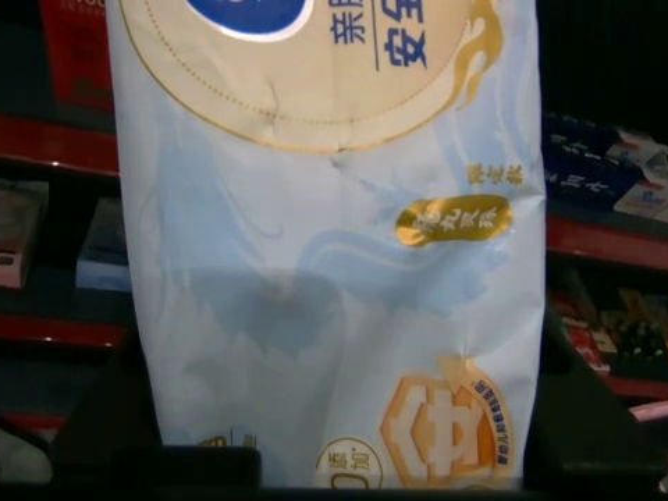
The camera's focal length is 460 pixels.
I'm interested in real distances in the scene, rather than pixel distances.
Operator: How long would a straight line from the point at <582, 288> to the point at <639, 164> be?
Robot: 62 centimeters
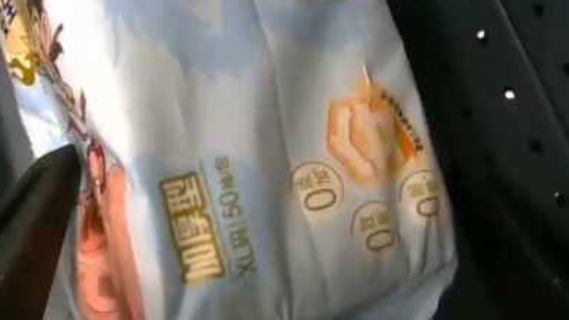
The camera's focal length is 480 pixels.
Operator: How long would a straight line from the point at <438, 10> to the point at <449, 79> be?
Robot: 3 centimeters
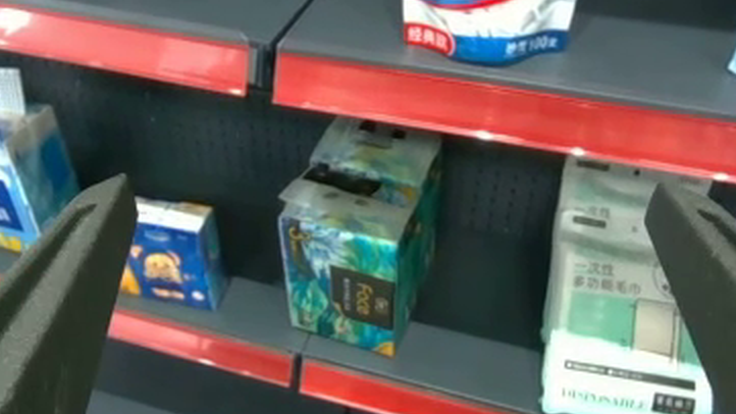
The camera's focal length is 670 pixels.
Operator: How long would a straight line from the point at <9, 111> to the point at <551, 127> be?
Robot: 62 centimeters
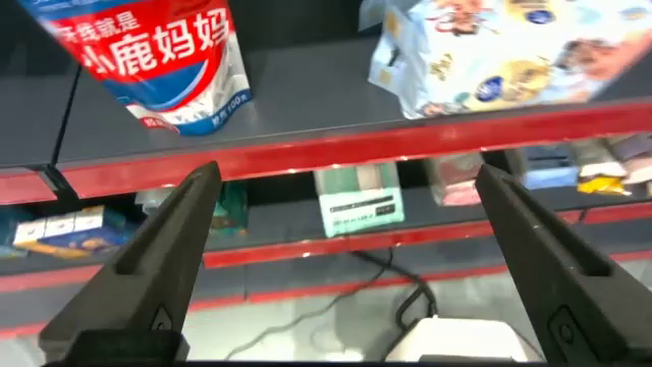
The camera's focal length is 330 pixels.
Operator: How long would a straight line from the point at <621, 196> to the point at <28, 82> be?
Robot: 109 centimeters
